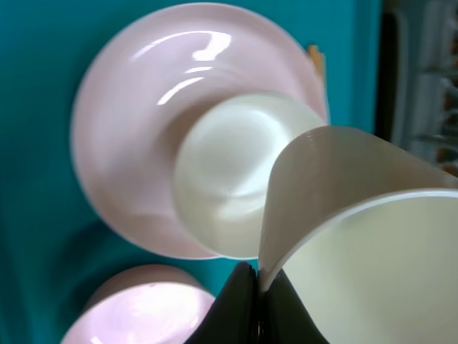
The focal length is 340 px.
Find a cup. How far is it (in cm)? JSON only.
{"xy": [419, 265], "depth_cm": 12.2}
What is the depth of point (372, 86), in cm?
28.7
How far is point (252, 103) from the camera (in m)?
0.261
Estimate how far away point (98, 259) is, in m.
0.253
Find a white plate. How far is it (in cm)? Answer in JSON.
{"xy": [202, 54], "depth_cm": 24.0}
